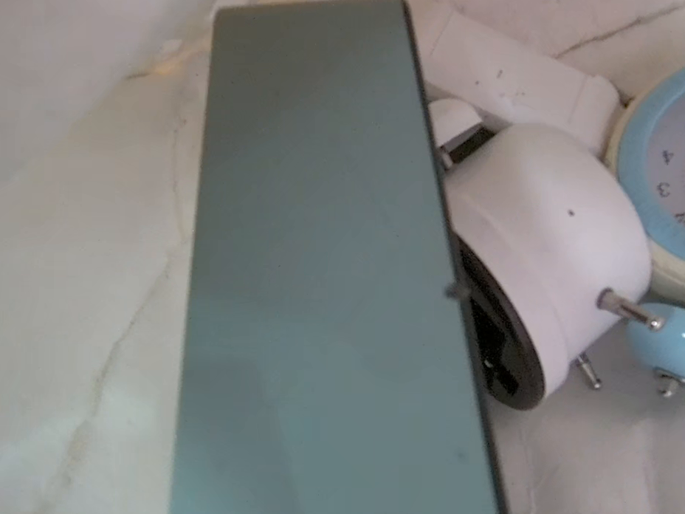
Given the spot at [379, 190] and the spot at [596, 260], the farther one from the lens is the spot at [596, 260].
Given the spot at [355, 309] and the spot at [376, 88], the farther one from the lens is the spot at [376, 88].
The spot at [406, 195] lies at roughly 79 millimetres from the camera.
